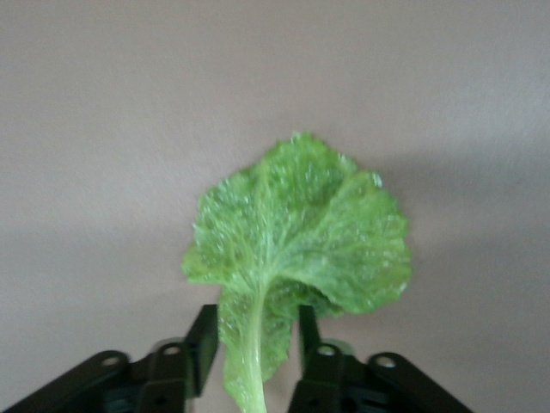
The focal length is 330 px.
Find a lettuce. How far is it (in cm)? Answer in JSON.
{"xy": [297, 249], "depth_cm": 18.9}
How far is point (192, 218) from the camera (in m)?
0.212
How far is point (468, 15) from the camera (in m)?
0.186
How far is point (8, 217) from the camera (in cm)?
22.4
